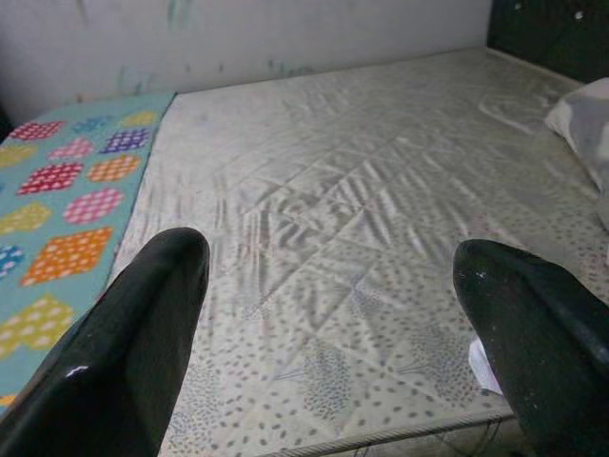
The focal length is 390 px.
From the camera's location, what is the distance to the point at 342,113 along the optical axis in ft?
3.539

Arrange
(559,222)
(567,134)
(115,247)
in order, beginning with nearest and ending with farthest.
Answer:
(559,222), (115,247), (567,134)

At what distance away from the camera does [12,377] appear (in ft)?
1.593

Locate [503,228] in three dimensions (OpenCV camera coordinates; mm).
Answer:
(314, -1, 625)

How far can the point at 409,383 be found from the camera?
43.0 centimetres

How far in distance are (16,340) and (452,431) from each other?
1.884 ft

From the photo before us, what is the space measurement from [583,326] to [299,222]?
63.3 cm

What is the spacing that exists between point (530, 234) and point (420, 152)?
0.321 m

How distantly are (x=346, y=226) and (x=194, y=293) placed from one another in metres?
0.585

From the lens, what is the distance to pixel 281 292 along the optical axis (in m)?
0.558

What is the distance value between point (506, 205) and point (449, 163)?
172 mm

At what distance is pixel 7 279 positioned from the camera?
65.0 cm

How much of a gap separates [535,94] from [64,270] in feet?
3.917

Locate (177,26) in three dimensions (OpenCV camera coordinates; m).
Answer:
(-0.440, -0.674, 1.283)

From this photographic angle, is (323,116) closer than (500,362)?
No

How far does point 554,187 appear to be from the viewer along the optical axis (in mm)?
708

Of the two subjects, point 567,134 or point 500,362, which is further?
point 567,134

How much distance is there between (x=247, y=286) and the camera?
0.575m

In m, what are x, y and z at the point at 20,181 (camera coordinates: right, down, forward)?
(-0.698, -0.114, 0.929)

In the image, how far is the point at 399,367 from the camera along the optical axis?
446 mm

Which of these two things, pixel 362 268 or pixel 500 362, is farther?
pixel 362 268

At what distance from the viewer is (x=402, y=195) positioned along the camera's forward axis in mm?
725

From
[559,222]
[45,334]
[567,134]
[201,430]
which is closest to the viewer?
[201,430]
